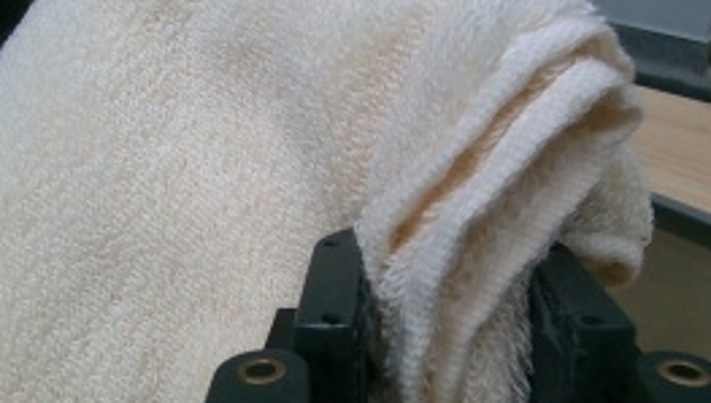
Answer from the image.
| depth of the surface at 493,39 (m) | 0.09 |
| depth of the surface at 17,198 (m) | 0.13 |
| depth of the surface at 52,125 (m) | 0.13 |
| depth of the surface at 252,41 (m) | 0.11 |
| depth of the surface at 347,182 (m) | 0.10 |
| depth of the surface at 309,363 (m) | 0.07 |
